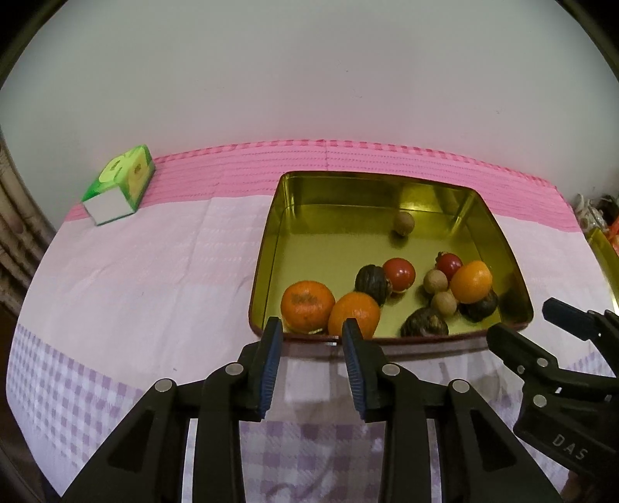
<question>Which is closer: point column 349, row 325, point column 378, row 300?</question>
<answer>point column 349, row 325</answer>
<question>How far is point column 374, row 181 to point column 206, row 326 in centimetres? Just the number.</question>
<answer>22.4</answer>
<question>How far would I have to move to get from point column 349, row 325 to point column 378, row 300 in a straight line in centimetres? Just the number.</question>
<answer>7.4</answer>
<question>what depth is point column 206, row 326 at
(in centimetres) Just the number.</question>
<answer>19.1</answer>
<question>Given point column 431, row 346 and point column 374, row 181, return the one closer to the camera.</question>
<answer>point column 431, row 346</answer>
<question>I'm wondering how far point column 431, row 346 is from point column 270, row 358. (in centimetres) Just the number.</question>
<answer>11.9</answer>
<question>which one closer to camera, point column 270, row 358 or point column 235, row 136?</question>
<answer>point column 270, row 358</answer>
